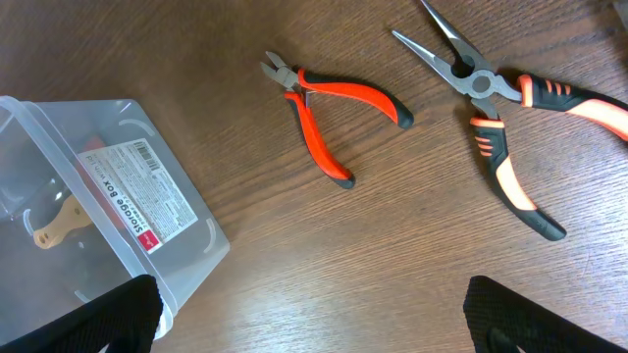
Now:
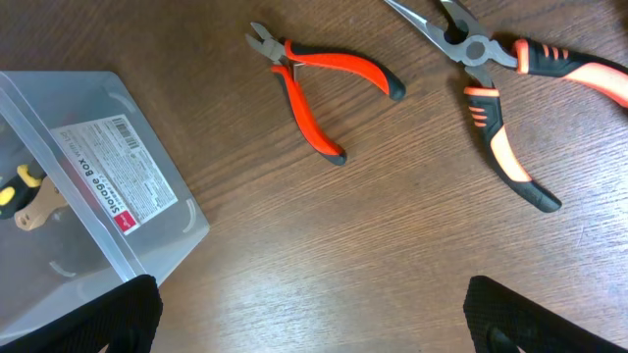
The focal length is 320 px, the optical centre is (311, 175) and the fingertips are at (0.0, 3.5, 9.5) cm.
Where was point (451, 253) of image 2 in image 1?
[457, 277]
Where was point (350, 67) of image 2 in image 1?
[360, 95]
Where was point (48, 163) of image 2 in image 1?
[76, 185]
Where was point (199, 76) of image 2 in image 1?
[214, 100]
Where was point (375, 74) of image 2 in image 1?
[384, 102]
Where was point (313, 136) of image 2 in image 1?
[322, 160]
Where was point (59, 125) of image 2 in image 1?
[85, 149]
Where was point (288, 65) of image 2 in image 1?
[301, 92]
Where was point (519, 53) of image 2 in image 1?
[523, 87]
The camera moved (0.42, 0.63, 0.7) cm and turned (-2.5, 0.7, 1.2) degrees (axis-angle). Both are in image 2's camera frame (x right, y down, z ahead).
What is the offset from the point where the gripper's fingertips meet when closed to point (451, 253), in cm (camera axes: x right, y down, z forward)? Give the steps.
Same point in image 1: (457, 277)
Lens distortion: small
Without the rotation = (457, 277) rotated by (2.5, -0.7, -1.2) degrees = (452, 258)
Shift in y = 258 - 253 = 5 px, too small to triangulate
Depth by eye ~ 23.9 cm
Right of the camera ~ 10.6 cm
Down from the camera ~ 5.9 cm
Offset = (right, down, depth) - fingertips = (10.6, 5.9, 23.9) - (0.0, 3.5, 9.5) = (10.6, 2.4, 14.4) cm
Would the fingertips close on that exact spot? no
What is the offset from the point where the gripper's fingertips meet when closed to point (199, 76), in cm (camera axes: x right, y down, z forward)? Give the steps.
Same point in image 1: (214, 100)
Lens distortion: small
Without the rotation = (214, 100) rotated by (2.5, -0.7, -1.2) degrees = (207, 87)
Shift in y = 87 - 76 = 11 px
Pixels from centre = 87 - 175 = -88 px
Depth = (focal length * move down - pixels from centre * move ahead) / shift = (320 * 0.63 - (-88) * 0.7) / 11 = (201.6 - (-61.6)) / 11 = 263.2 / 11 = 23.9 cm
Right of the camera = (x - centre x) * depth / focal length = (199 - 311) * 23.9 / 320 = -8.4 cm
Down from the camera = (y - centre y) * depth / focal length = (76 - 175) * 23.9 / 320 = -7.4 cm
Offset = (right, down, depth) - fingertips = (-8.4, -7.4, 23.9) - (0.0, 3.5, 9.5) = (-8.4, -10.9, 14.4) cm
Would the fingertips close on that exact spot? no
